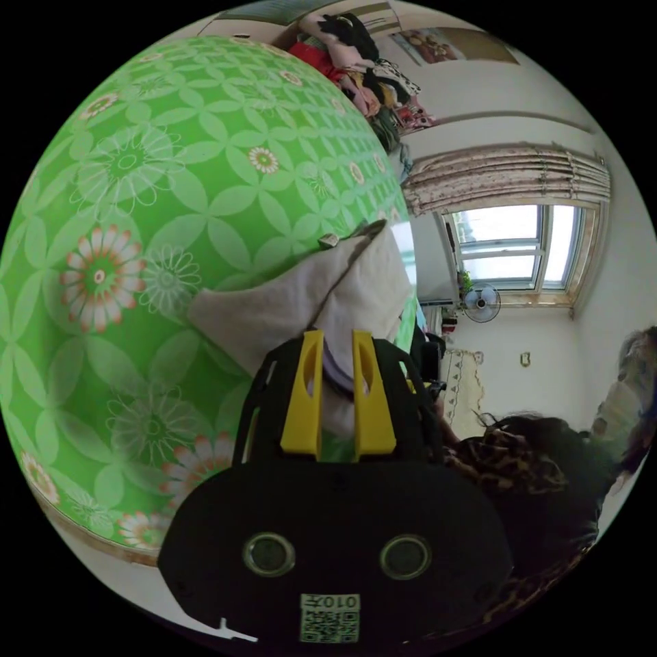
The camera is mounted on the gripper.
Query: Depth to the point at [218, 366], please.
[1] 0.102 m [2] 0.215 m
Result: [2]
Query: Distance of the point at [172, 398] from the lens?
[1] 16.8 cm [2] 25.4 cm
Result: [1]
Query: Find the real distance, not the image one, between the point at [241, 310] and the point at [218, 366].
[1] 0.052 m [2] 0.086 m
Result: [2]
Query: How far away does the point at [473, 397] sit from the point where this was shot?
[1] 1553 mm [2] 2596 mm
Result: [2]
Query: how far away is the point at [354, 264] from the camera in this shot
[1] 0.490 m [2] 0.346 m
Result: [2]
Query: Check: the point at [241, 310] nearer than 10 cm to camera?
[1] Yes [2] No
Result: [2]
